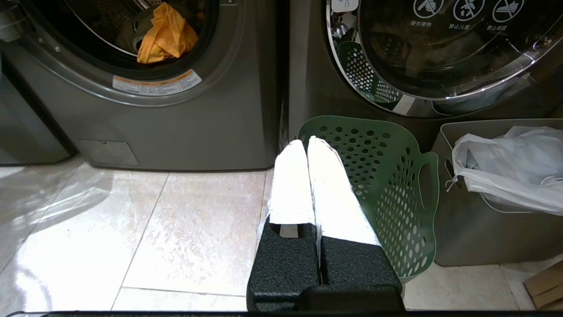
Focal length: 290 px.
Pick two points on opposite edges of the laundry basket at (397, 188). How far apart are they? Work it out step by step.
True size ≈ 34.0 cm
Edges: (347, 117), (435, 241)
Size in the image = √((435 - 347)² + (241 - 117)²) = 152 px
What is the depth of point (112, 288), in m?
0.728
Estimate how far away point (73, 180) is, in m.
0.967
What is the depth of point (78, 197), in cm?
91.9
